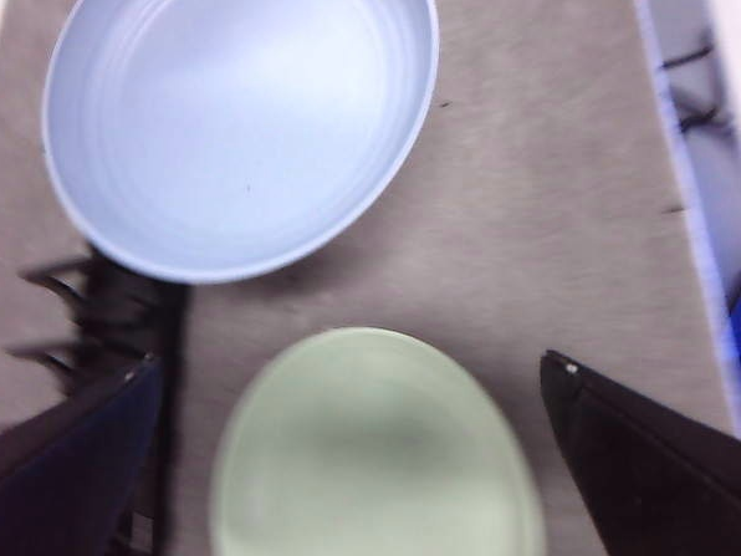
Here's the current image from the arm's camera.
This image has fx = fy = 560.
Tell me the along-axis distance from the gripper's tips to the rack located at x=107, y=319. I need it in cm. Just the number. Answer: 29.1
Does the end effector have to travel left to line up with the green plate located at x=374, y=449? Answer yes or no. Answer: no
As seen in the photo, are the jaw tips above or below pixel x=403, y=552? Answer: above
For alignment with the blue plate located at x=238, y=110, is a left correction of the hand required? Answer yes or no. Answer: yes
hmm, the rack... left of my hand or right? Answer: left
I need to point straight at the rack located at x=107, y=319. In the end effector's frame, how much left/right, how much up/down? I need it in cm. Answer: left 19.5; down 13.1
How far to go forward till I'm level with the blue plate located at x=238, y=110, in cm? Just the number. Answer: 20.3
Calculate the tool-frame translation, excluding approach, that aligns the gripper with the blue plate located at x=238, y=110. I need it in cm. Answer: left 6.3; up 4.0
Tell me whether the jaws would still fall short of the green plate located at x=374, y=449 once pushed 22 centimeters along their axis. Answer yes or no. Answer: no
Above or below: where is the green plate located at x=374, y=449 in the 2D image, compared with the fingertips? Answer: below
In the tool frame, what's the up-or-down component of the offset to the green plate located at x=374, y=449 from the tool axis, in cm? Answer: down 15.6
